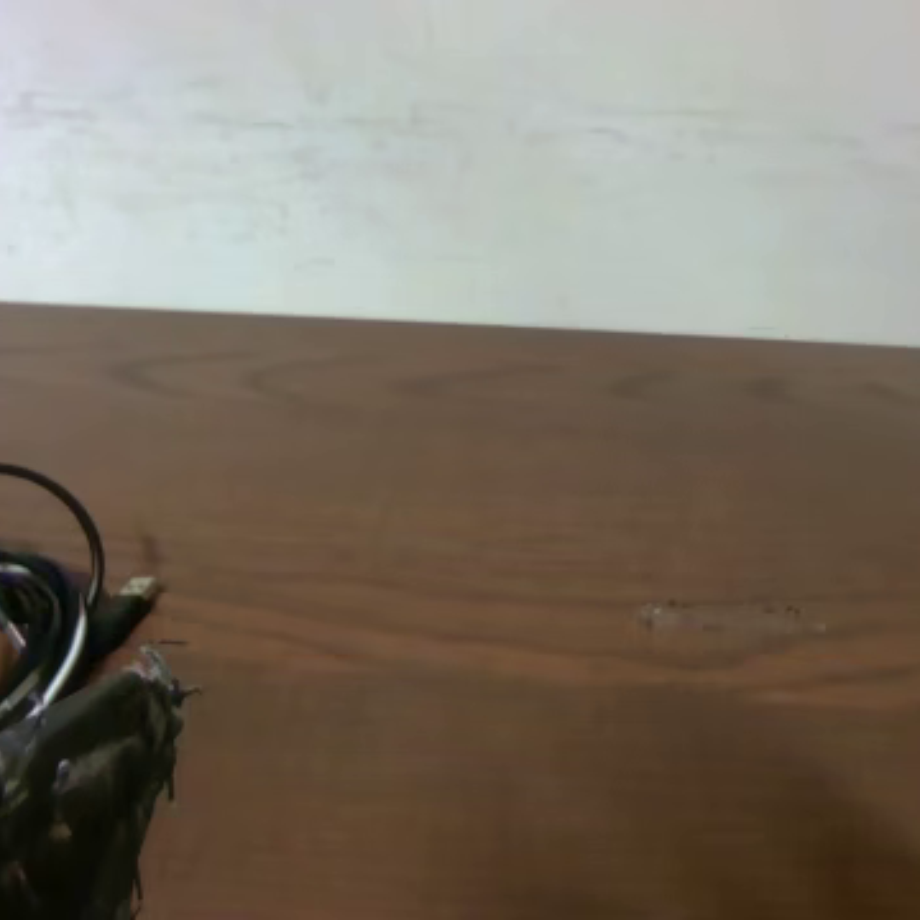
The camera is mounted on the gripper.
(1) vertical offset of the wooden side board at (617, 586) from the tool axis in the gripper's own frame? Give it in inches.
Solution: Down by 5.4in.
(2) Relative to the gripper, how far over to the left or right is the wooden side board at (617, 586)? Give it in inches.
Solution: Right by 0.7in.
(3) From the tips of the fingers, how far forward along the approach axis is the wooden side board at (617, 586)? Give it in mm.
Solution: 242mm.
